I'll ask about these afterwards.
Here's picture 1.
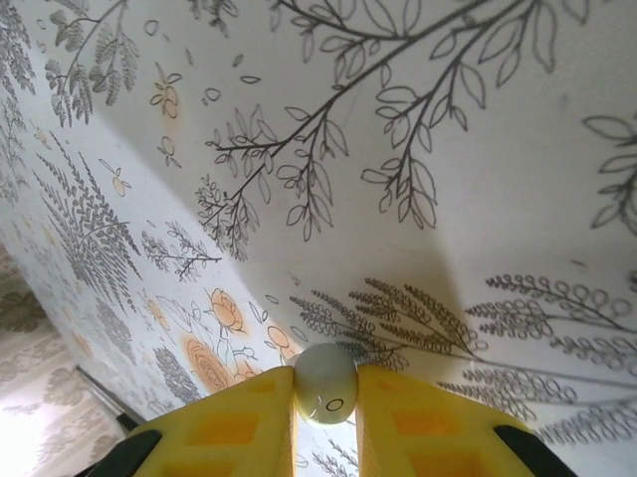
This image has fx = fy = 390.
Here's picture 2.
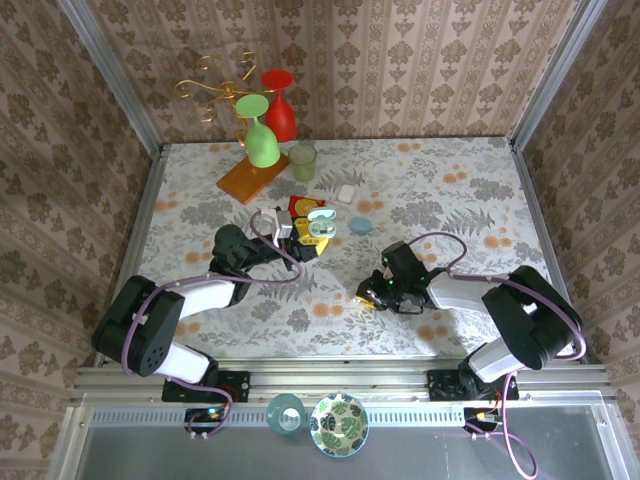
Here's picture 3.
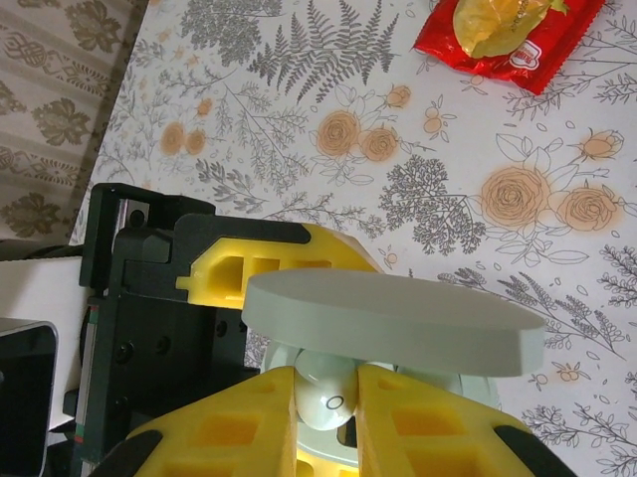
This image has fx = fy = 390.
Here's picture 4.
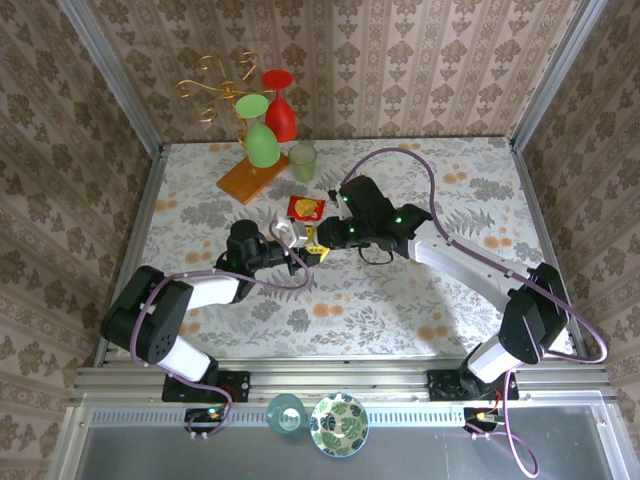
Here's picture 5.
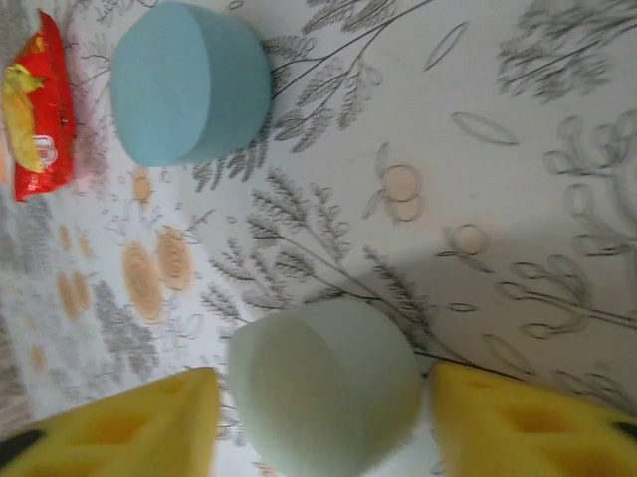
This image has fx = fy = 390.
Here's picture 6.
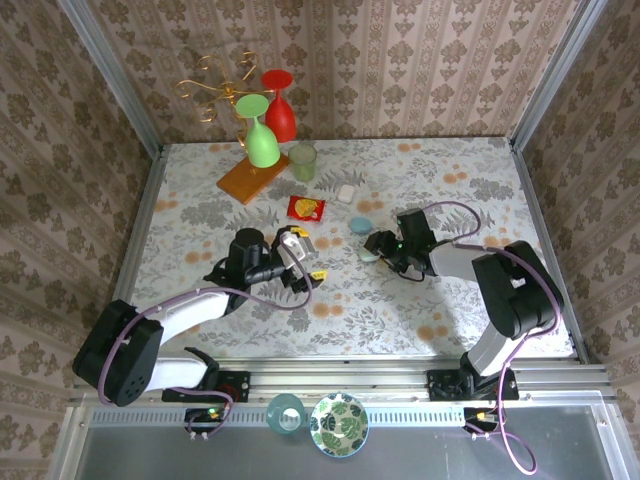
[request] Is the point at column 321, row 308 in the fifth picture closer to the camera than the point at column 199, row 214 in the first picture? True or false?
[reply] True
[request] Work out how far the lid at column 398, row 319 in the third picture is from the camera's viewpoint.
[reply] About 6.1 cm
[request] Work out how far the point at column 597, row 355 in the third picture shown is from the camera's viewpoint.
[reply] About 21.8 cm
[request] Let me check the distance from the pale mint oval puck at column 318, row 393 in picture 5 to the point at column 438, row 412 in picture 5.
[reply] About 3.2 cm
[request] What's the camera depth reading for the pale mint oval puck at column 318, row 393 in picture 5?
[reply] About 8.0 cm
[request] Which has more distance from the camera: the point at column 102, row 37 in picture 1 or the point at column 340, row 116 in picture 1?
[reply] The point at column 102, row 37 in picture 1
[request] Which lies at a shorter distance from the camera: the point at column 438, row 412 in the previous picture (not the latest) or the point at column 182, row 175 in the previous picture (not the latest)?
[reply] The point at column 438, row 412 in the previous picture (not the latest)
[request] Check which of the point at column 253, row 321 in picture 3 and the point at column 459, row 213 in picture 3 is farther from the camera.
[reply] The point at column 459, row 213 in picture 3
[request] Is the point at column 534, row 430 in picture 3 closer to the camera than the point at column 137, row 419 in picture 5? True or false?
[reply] False
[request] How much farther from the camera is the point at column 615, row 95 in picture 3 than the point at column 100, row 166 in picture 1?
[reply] 7.7 cm
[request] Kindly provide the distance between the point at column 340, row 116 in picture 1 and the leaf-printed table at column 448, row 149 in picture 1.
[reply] About 2.0 cm
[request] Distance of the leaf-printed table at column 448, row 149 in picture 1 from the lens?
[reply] About 5.7 cm
